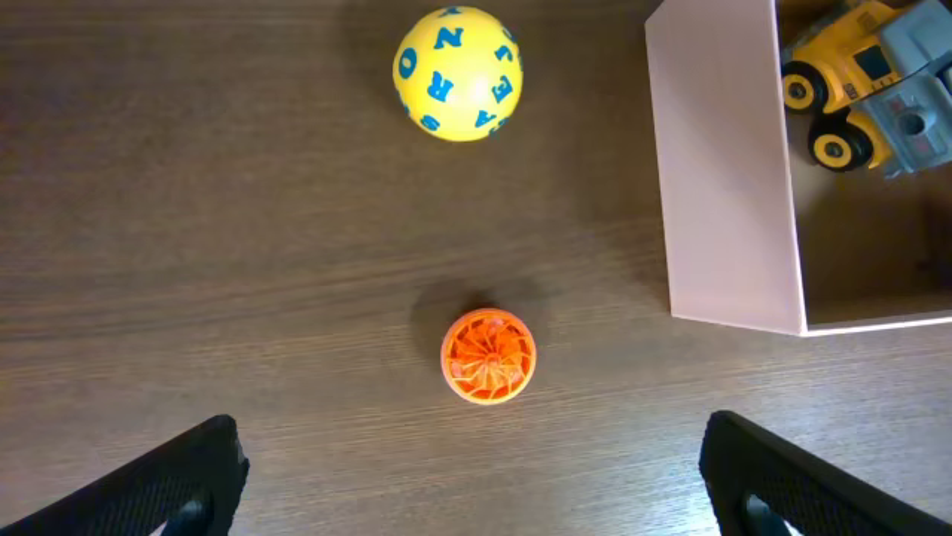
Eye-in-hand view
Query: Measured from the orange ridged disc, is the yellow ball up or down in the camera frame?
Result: up
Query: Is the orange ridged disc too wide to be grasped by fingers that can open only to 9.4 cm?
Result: no
